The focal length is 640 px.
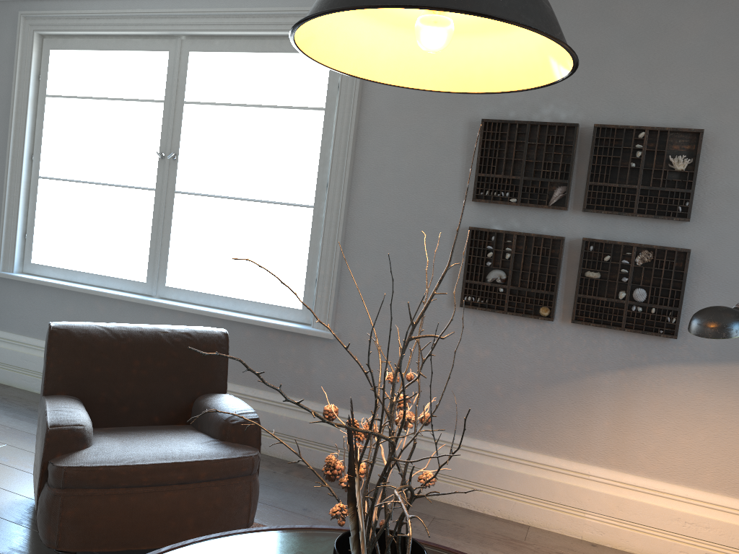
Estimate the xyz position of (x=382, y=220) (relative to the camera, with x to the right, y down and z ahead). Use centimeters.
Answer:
(7, -29, 348)

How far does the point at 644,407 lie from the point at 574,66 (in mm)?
2383

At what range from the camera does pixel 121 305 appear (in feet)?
13.5

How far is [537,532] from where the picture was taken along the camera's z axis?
122 inches

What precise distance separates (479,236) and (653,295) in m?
0.85

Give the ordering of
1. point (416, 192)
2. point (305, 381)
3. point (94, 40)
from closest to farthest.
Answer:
point (416, 192) → point (305, 381) → point (94, 40)

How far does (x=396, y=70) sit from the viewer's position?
1.36 m

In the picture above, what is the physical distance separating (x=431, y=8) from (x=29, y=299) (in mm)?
4316

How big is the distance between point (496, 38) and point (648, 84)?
2.07 metres

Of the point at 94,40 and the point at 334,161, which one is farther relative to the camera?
the point at 94,40

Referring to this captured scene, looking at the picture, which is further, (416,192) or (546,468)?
(416,192)

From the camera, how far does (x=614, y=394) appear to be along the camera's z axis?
307 cm

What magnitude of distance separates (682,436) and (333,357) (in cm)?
179

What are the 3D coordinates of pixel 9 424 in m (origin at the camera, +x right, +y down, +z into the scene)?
(-2.08, 0.88, 3.70)

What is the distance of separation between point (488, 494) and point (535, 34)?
261 centimetres

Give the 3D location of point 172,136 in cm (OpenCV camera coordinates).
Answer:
(-124, -85, 402)

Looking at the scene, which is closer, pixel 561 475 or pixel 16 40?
pixel 561 475

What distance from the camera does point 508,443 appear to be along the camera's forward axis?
326cm

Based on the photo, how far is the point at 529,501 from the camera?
3.18m

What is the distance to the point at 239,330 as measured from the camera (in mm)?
3814

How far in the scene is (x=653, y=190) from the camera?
296 centimetres

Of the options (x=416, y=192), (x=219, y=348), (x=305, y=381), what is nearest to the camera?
(x=219, y=348)

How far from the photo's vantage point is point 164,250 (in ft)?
13.3
